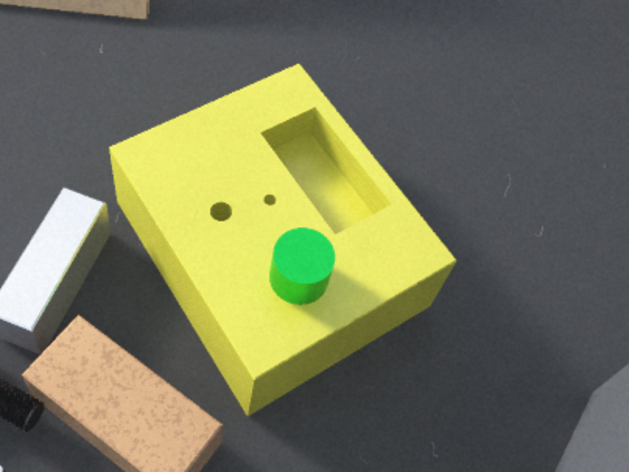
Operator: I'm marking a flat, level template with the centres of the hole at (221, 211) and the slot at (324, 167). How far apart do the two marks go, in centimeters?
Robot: roughly 4.7cm
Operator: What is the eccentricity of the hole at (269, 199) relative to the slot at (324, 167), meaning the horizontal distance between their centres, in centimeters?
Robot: roughly 2.7cm
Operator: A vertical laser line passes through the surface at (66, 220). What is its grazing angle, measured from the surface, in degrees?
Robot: roughly 90°
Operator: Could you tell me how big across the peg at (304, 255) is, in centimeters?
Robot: roughly 2.2cm
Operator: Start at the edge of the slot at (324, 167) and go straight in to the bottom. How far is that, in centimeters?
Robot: roughly 1.9cm
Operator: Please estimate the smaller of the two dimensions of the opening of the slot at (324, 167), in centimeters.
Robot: roughly 2.7cm
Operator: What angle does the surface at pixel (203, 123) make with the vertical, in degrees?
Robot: roughly 90°
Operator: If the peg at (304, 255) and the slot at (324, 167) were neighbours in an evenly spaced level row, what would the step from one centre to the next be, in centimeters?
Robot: roughly 5.0cm
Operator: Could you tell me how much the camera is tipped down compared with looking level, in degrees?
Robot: roughly 61°
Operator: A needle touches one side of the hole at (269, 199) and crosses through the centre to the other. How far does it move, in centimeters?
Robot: roughly 0.5cm
